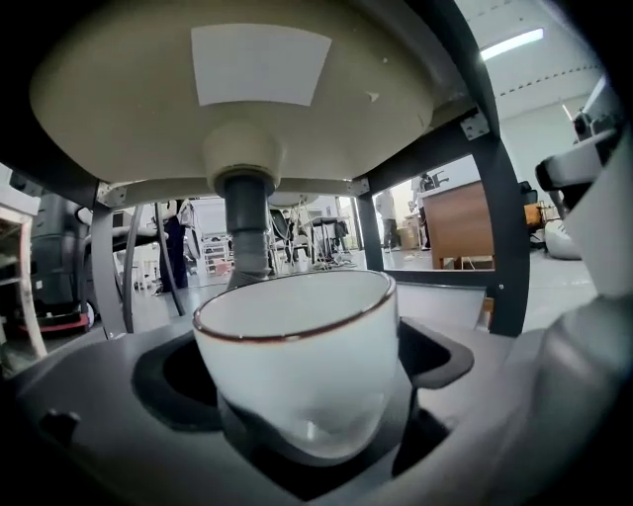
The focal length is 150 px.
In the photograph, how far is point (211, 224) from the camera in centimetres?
469.7

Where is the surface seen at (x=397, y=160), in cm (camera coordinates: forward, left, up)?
(30.8, -19.5, 22.2)

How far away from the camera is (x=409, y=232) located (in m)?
2.854

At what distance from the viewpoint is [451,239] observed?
0.632 m

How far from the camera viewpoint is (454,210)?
58.5cm

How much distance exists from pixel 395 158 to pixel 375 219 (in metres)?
0.173

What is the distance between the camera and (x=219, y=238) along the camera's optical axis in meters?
4.898

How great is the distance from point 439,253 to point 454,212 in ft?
0.781

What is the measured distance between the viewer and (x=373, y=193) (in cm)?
39.6

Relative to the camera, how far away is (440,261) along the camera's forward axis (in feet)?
2.331

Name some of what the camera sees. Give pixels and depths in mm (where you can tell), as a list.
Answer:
- wooden cabinet (455, 222): 595 mm
- white cup (298, 357)
- drain pipe (248, 228)
- dark metal frame leg (509, 227)

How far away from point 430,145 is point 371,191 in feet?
0.640

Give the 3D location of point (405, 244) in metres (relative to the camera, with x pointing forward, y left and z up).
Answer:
(2.974, -1.906, 0.140)

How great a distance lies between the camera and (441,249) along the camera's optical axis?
68.8cm
